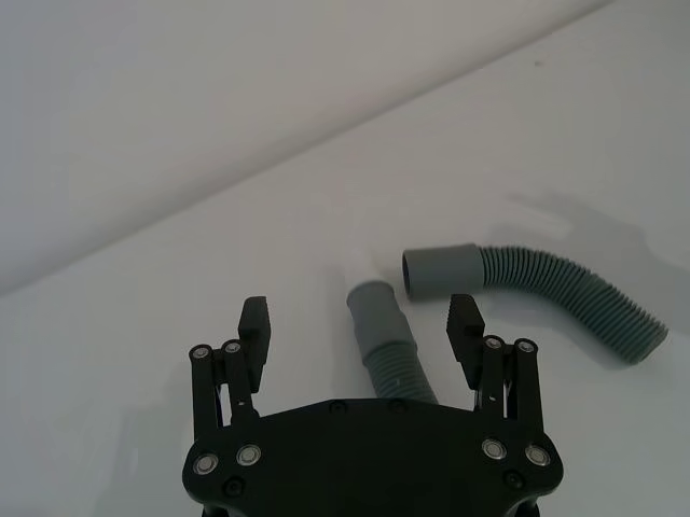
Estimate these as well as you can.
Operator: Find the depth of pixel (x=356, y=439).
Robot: 9.7 centimetres.
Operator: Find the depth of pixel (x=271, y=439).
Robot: 9.9 centimetres.
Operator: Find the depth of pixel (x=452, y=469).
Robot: 9.0 centimetres.
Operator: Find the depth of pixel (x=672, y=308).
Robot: 26.1 centimetres.
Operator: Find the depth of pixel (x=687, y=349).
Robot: 24.1 centimetres.
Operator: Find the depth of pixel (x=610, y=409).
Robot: 21.3 centimetres.
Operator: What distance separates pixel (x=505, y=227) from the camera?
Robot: 29.7 centimetres.
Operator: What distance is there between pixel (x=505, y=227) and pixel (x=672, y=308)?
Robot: 11.1 centimetres.
